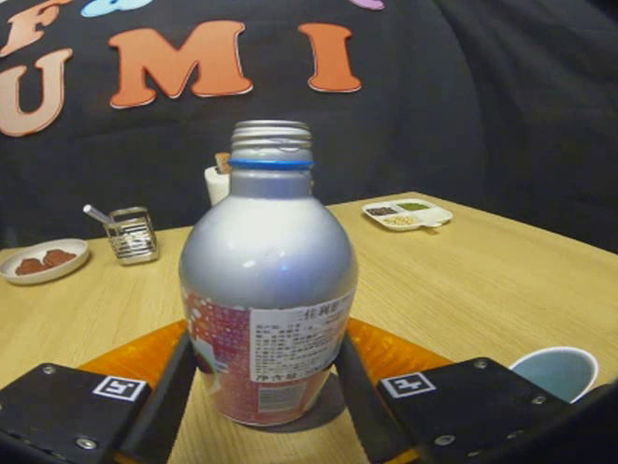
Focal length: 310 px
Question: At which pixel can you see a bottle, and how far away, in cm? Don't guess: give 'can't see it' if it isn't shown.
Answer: 267,277, 8.4 centimetres

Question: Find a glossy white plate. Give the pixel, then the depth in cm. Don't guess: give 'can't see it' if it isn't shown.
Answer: 43,261, 40.4 centimetres

